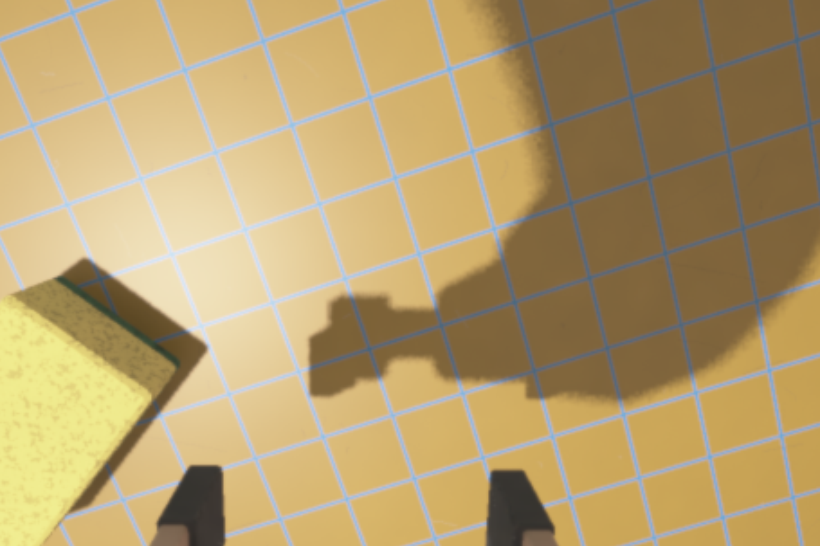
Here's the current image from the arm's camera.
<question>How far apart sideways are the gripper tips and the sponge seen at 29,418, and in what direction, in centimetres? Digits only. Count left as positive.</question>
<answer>+11</answer>
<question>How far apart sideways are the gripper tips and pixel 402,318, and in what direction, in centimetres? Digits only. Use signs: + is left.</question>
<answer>-2</answer>
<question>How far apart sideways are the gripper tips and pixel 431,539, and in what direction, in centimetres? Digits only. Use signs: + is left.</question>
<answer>-3</answer>
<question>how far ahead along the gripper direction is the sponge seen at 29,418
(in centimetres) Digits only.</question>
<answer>4</answer>
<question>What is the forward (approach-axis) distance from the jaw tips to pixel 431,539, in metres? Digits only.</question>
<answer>0.08</answer>
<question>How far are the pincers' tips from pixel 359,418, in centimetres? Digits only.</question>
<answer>8</answer>
